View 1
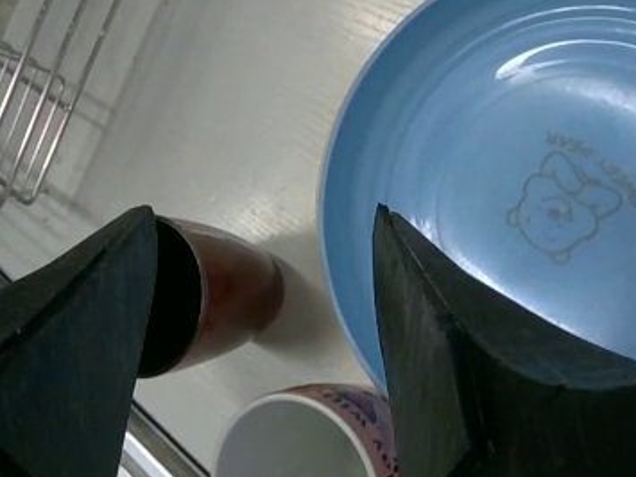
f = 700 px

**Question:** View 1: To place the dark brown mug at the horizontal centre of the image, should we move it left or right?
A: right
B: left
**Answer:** A

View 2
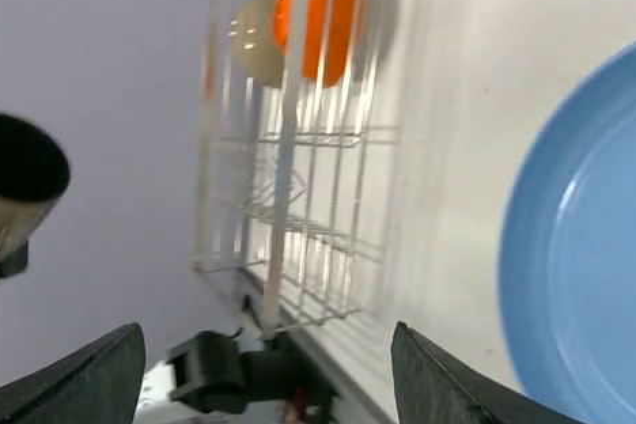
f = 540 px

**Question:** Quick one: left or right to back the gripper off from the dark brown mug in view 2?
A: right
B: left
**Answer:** A

